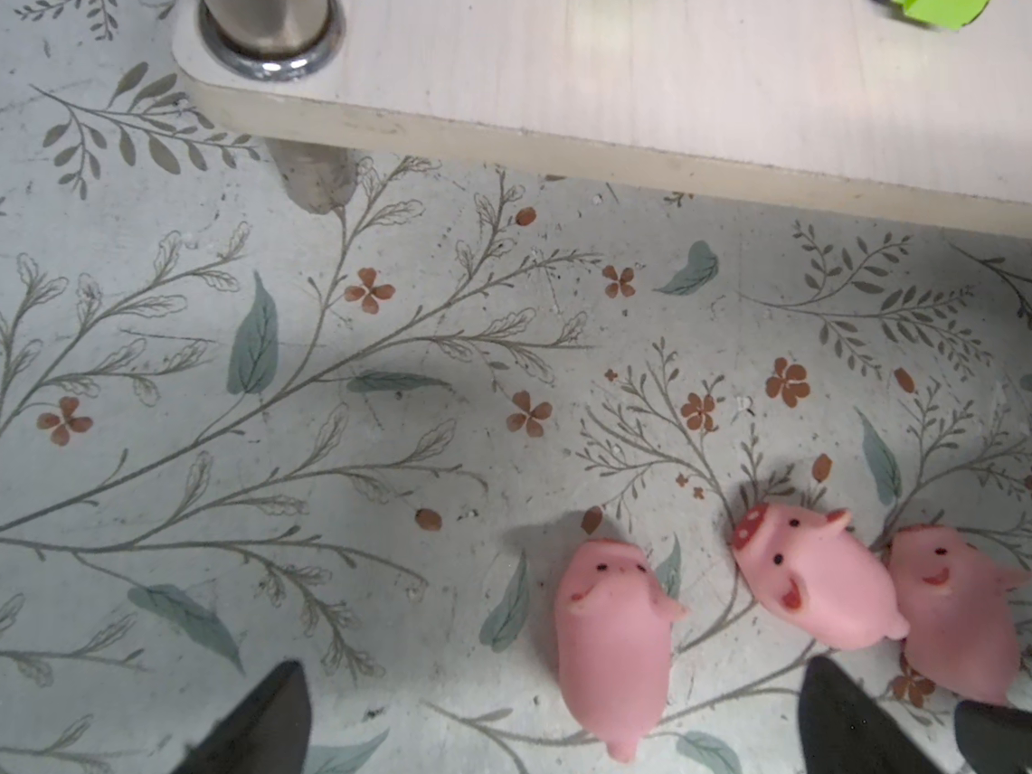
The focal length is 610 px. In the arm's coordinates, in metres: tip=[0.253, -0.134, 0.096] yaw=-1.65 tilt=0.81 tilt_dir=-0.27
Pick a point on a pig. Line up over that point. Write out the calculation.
Pig: at (815, 578)
Spot straight below the gripper: (490, 639)
Offset right in the image ~ 0.089 m
Offset up in the image ~ 0.014 m
Image right, in the arm's axes = (cos(yaw), sin(yaw)) = (cos(-1.65), sin(-1.65)) = (-0.079, -0.997)
Image up, in the arm's axes = (-sin(yaw), cos(yaw)) = (0.997, -0.079)
Move = offset right * image right + offset up * image up = 0.089 * (-0.079, -0.997) + 0.014 * (0.997, -0.079) = (0.007, -0.090) m
New position = tip + move = (0.253, -0.134) + (0.007, -0.090) = (0.260, -0.224) m
Distance to move = sqrt(0.007**2 + (-0.090)**2) = 0.090 m
Lined up before moving (within 0.02 m)? 0.090 >= 0.02, so no
